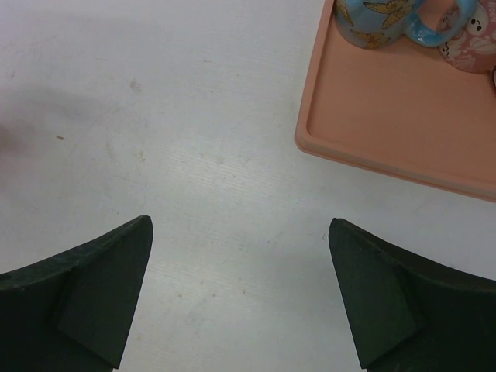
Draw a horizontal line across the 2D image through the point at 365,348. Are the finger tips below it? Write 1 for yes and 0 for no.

0.

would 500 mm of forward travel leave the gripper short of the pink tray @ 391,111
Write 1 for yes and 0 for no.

0

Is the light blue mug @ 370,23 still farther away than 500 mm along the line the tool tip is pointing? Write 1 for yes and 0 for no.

0

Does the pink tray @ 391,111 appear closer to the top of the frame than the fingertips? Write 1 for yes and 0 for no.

1.

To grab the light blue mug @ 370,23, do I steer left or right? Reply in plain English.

Right.

